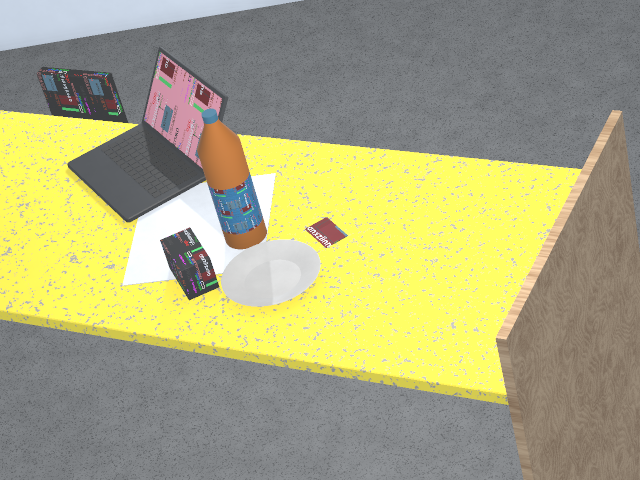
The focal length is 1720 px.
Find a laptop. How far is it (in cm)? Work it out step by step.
Location: (154, 145)
Edges: (110, 205), (207, 82)
Size in the image = √((207 - 110)² + (205 - 82)²) = 157 px
True size ≈ 33.9 cm
Distance = focal length × true size / size in the image = 1720 × 33.9 / 157 = 371.4 cm
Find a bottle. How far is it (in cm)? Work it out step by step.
Location: (230, 183)
Edges: (208, 184), (249, 171)
Size in the image = √((249 - 208)² + (184 - 171)²) = 43 px
True size ≈ 8.5 cm
Distance = focal length × true size / size in the image = 1720 × 8.5 / 43 = 340.0 cm
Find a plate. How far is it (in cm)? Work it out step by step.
Location: (270, 273)
Edges: (222, 289), (318, 257)
Size in the image = √((318 - 222)² + (289 - 257)²) = 101 px
True size ≈ 19.9 cm
Distance = focal length × true size / size in the image = 1720 × 19.9 / 101 = 338.9 cm
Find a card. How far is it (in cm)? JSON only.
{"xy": [326, 232], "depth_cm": 348.4}
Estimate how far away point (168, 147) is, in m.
3.825
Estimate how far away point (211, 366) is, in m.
4.476
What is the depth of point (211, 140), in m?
3.351
